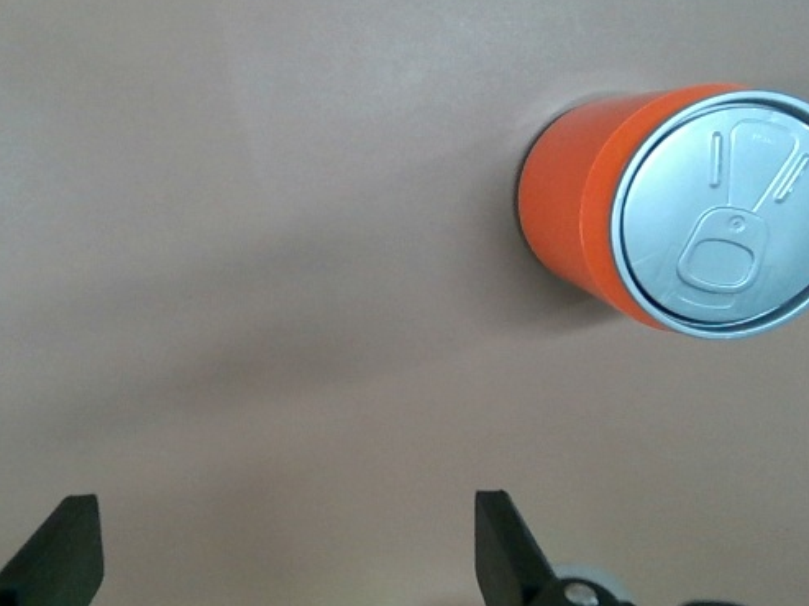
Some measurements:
the can left or right of hand = right
Vertical direction from the tool axis to the can in wrist view = up
fingertip plane to the can = 10.1 inches
